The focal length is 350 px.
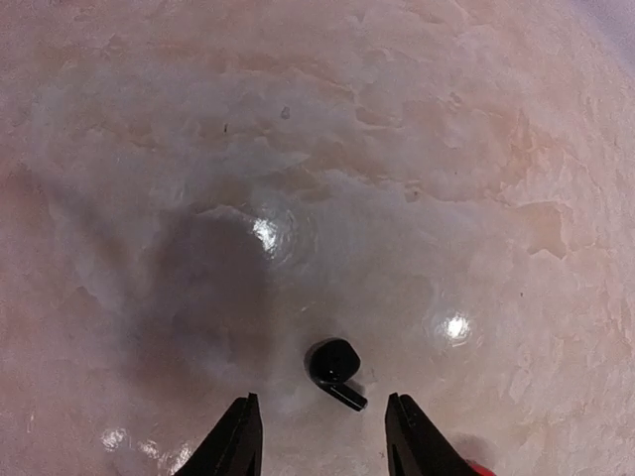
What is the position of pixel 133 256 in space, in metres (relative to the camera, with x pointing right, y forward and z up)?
(-0.065, 0.111, -0.006)

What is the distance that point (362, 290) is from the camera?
128 millimetres

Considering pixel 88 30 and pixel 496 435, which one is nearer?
pixel 88 30

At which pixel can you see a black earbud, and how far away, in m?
(335, 370), 0.116 m

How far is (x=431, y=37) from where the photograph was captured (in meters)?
0.14

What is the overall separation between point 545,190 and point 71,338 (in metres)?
0.22

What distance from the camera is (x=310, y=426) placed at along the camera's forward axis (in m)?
0.12

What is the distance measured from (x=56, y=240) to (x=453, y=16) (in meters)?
0.21

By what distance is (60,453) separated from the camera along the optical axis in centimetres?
9.7

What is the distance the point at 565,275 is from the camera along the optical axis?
154 millimetres

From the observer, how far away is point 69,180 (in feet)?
0.35

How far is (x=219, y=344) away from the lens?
4.57 inches

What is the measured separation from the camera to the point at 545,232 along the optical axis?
152mm

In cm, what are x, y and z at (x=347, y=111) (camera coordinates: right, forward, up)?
(1.1, 13.1, 5.0)

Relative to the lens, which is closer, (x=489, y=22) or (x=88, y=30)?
(x=88, y=30)

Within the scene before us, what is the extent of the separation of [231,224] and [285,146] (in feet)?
0.11

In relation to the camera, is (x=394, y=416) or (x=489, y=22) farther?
(x=489, y=22)

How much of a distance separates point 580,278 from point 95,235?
233 millimetres
